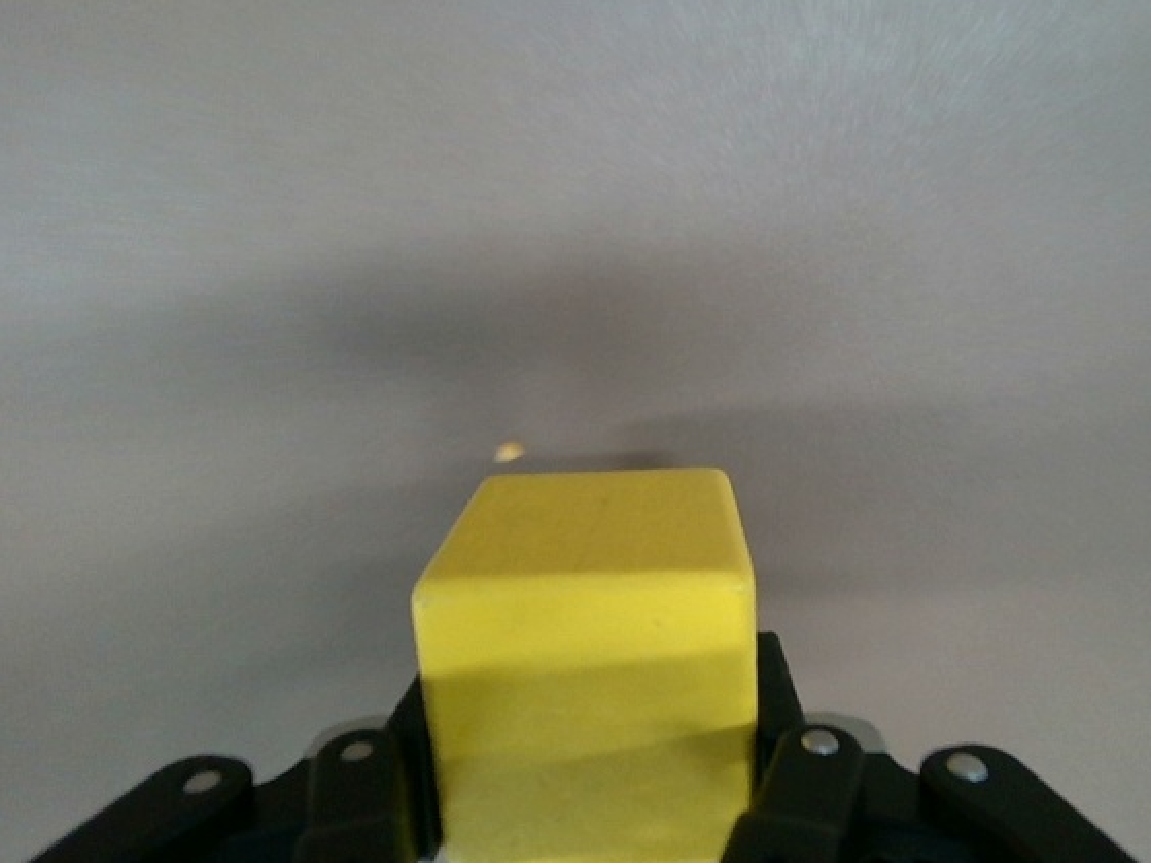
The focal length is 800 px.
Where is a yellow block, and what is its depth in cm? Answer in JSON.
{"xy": [585, 623], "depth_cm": 11.7}
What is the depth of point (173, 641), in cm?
19.2
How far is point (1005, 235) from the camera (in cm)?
16.6
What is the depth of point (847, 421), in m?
0.177
